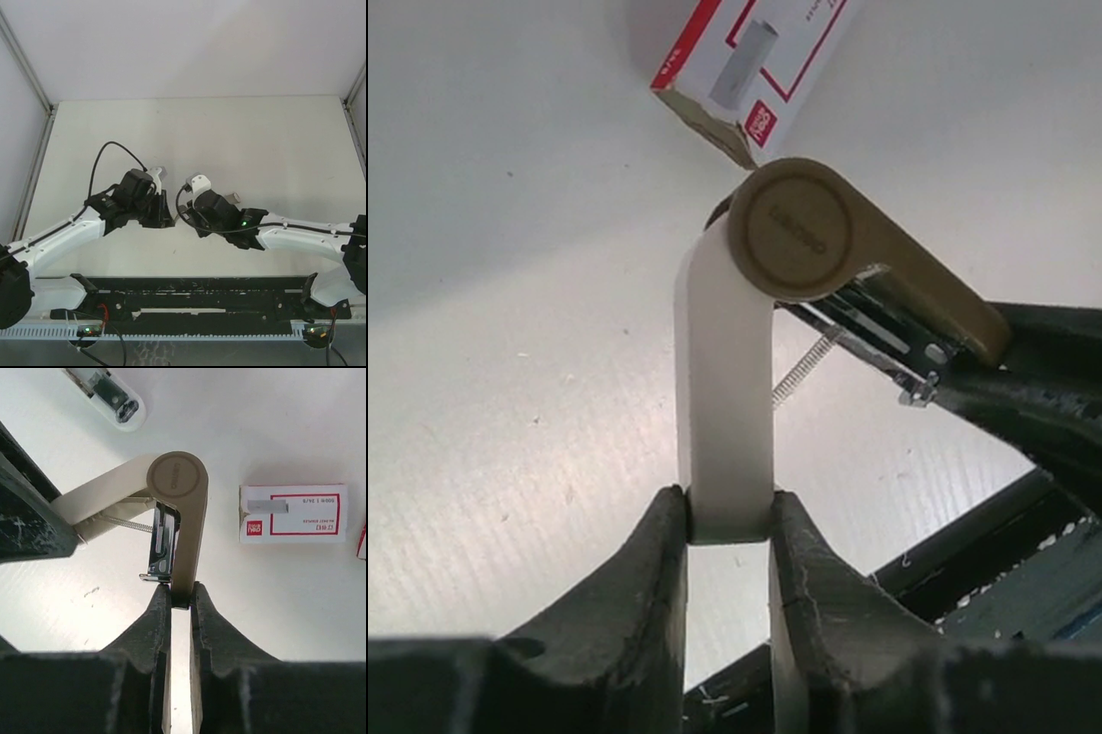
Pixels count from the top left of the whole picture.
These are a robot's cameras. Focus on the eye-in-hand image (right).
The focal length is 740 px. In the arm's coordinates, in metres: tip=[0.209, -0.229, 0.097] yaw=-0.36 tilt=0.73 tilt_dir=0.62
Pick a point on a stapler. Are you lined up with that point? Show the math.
Stapler: pixel (724, 387)
Where the gripper would land, going straight down: (600, 399)
Error right in the picture ≈ -0.004 m
Error up in the picture ≈ 0.026 m
Picture right, in the arm's axes = (cos(yaw), sin(yaw)) = (cos(-0.36), sin(-0.36)) = (0.936, -0.352)
Picture up, in the arm's axes = (-sin(yaw), cos(yaw)) = (0.352, 0.936)
Move = error right × picture right + error up × picture up = -0.004 × (0.936, -0.352) + 0.026 × (0.352, 0.936) = (0.005, 0.026) m
Target = tip + move = (0.209, -0.229) + (0.005, 0.026) = (0.214, -0.203) m
Distance to move = √(0.005² + 0.026²) = 0.026 m
Lined up (within 0.02 m)? 0.026 ≥ 0.02, so no
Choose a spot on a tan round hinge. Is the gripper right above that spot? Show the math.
Tan round hinge: pixel (805, 233)
Where the gripper would land, going straight down: (600, 399)
Error right in the picture ≈ 0.012 m
Error up in the picture ≈ 0.053 m
Picture right, in the arm's axes = (cos(yaw), sin(yaw)) = (cos(-0.36), sin(-0.36)) = (0.936, -0.352)
Picture up, in the arm's axes = (-sin(yaw), cos(yaw)) = (0.352, 0.936)
Move = error right × picture right + error up × picture up = 0.012 × (0.936, -0.352) + 0.053 × (0.352, 0.936) = (0.030, 0.045) m
Target = tip + move = (0.209, -0.229) + (0.030, 0.045) = (0.239, -0.184) m
Distance to move = √(0.030² + 0.045²) = 0.054 m
Lined up (within 0.02 m)? 0.054 ≥ 0.02, so no
